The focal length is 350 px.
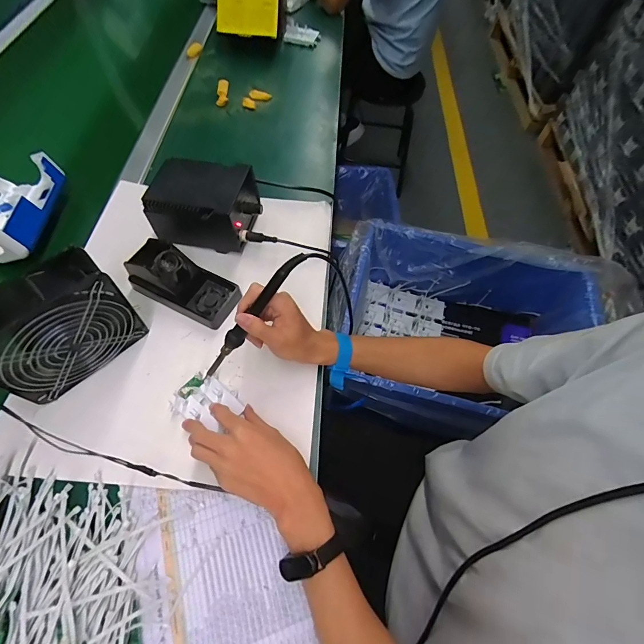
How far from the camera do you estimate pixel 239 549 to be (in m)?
0.38

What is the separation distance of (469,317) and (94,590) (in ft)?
3.07

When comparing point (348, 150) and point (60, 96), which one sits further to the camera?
point (348, 150)

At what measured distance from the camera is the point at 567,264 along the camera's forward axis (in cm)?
74.7

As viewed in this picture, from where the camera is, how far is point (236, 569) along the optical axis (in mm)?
370

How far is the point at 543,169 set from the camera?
1.37 m

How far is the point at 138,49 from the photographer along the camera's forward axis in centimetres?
143.4

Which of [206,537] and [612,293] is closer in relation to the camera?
[206,537]

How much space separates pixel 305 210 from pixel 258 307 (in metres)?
0.30

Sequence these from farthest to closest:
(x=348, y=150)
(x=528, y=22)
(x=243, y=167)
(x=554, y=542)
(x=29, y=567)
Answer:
(x=528, y=22) > (x=348, y=150) > (x=243, y=167) > (x=29, y=567) > (x=554, y=542)

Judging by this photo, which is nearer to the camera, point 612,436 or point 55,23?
point 612,436

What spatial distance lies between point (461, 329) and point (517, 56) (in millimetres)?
1760

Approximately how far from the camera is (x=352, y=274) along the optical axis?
783 mm

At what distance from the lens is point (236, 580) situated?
0.36 m

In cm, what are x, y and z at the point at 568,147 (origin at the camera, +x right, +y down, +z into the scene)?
(99.9, -70.7, 141.4)

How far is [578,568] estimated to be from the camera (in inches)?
9.26

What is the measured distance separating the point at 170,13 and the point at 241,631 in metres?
1.81

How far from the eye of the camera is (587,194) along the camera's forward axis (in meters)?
1.38

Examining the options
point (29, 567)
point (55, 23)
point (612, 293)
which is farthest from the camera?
point (55, 23)

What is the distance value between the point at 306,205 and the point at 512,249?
482mm

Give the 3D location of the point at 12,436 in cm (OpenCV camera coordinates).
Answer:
(-35.7, 13.2, 40.3)

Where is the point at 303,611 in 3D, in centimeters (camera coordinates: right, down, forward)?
(-1.9, 29.4, 35.5)

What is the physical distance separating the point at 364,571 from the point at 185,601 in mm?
259
